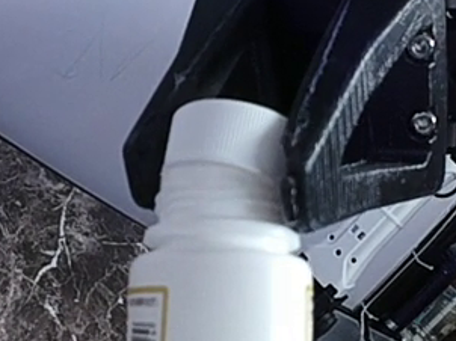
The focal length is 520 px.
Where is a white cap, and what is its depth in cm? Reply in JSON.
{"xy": [237, 133], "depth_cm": 8.9}
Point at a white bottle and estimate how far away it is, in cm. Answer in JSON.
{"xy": [221, 294], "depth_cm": 7.7}
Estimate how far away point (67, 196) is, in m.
0.647
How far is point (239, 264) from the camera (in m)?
0.079
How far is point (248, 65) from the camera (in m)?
0.138
